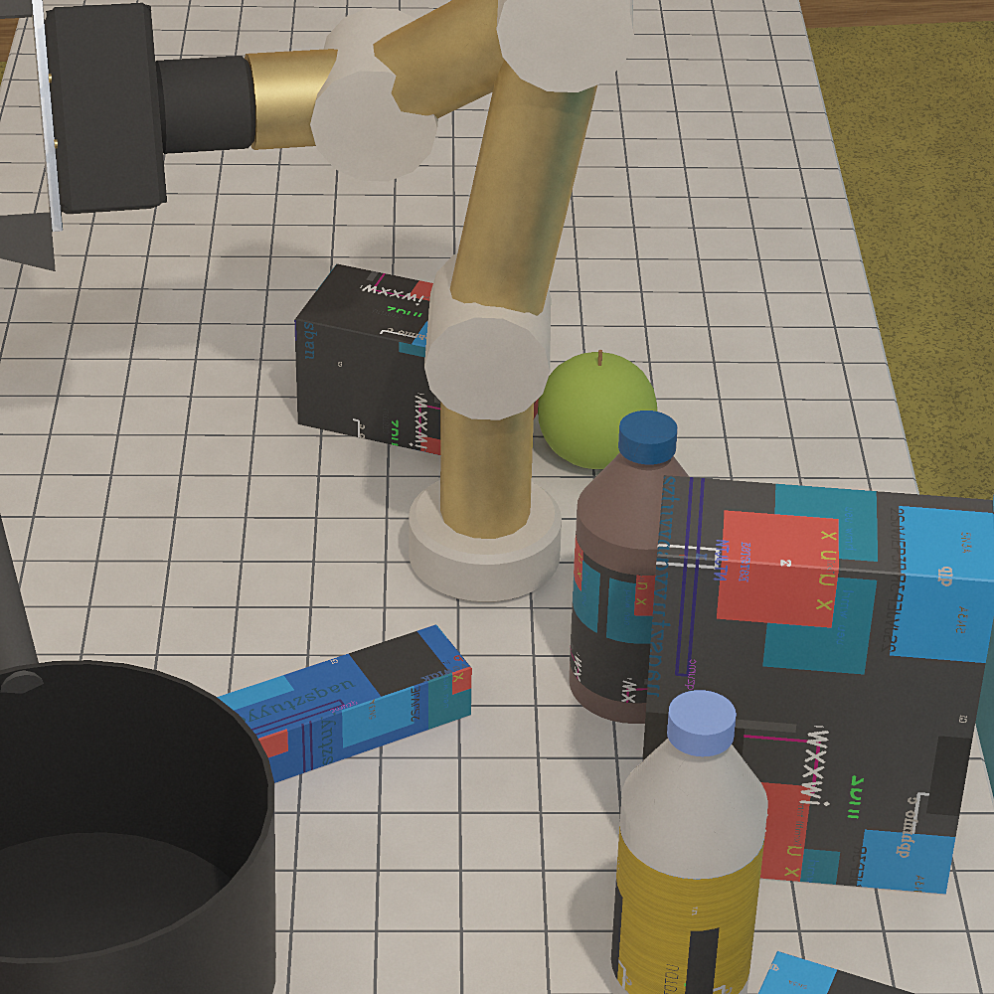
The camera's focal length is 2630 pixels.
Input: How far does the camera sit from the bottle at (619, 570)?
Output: 1.37 meters
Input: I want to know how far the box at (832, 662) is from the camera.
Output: 1.25 meters
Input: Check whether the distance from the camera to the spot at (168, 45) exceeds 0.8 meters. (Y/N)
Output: Y
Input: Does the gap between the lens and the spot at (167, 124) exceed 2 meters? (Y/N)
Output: N
